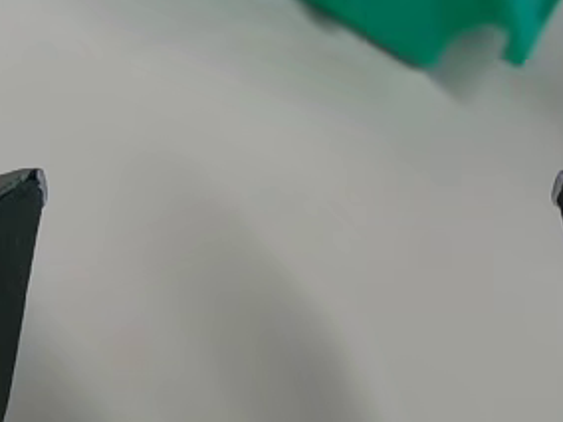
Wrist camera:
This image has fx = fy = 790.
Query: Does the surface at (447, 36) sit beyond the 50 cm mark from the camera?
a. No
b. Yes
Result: a
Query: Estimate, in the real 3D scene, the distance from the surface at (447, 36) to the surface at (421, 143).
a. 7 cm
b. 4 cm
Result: b
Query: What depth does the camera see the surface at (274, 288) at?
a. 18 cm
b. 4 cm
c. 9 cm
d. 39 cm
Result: a
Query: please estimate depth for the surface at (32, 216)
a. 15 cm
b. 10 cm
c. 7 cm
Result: b
